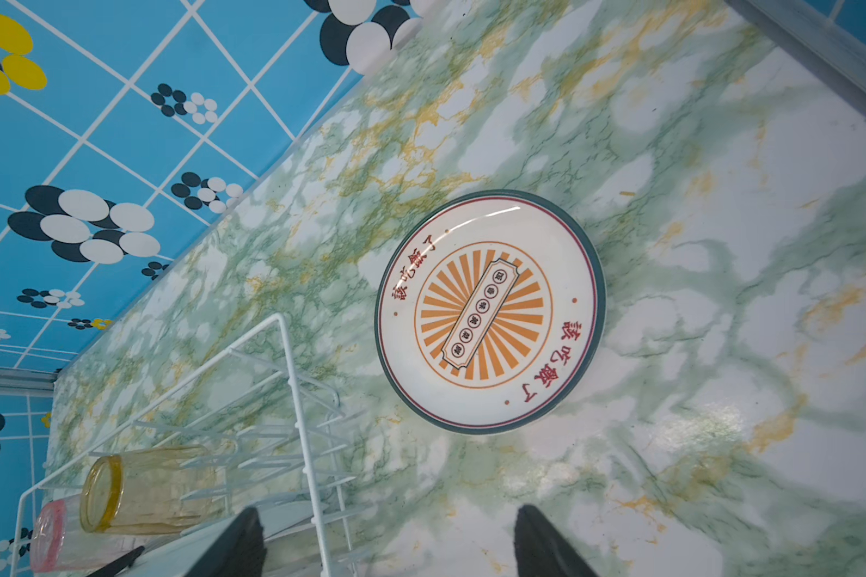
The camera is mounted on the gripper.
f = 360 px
1. Compared with the right side of the image, does the left side show less or more of the rack seen at (268, 434)?
More.
2. If I push the rack seen at (268, 434) from its left side, will it move away from the centre or toward the centre of the photo?
Toward the centre.
